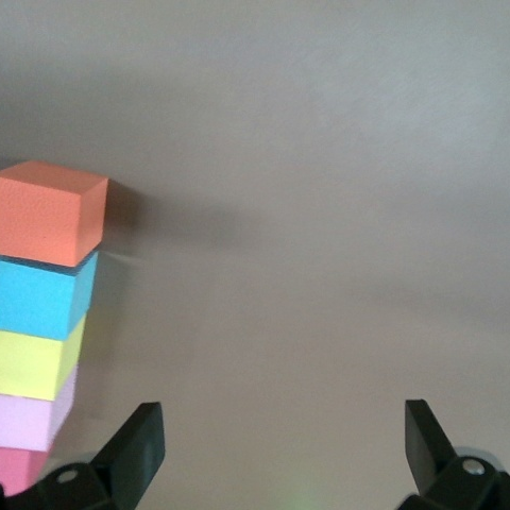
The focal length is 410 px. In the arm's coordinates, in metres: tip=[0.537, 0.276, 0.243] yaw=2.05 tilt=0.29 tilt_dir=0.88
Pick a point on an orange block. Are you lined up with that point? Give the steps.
Orange block: pixel (47, 207)
Where the gripper would land: (268, 225)
Gap right in the picture ≈ -0.158 m
Gap up in the picture ≈ 0.043 m
Picture right, in the arm's axes = (cos(yaw), sin(yaw)) = (cos(2.05), sin(2.05)) = (-0.461, 0.887)
Picture up, in the arm's axes = (-sin(yaw), cos(yaw)) = (-0.887, -0.461)
Move = gap right * picture right + gap up * picture up = -0.158 * (-0.461, 0.887) + 0.043 * (-0.887, -0.461) = (0.035, -0.160) m
New position = tip + move = (0.537, 0.276) + (0.035, -0.160) = (0.572, 0.116) m
Length of the move = sqrt(0.035^2 + (-0.160)^2) = 0.164 m
Lined up (within 0.02 m)? 0.164 >= 0.02, so no
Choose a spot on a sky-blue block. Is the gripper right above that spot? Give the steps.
Sky-blue block: pixel (37, 298)
Where the gripper would land: (268, 225)
Gap right in the picture ≈ -0.183 m
Gap up in the picture ≈ -0.030 m
Picture right, in the arm's axes = (cos(yaw), sin(yaw)) = (cos(2.05), sin(2.05)) = (-0.461, 0.887)
Picture up, in the arm's axes = (-sin(yaw), cos(yaw)) = (-0.887, -0.461)
Move = gap right * picture right + gap up * picture up = -0.183 * (-0.461, 0.887) + (-0.030) * (-0.887, -0.461) = (0.111, -0.148) m
New position = tip + move = (0.537, 0.276) + (0.111, -0.148) = (0.648, 0.128) m
Length of the move = sqrt(0.111^2 + (-0.148)^2) = 0.185 m
Lined up (within 0.02 m)? 0.185 >= 0.02, so no
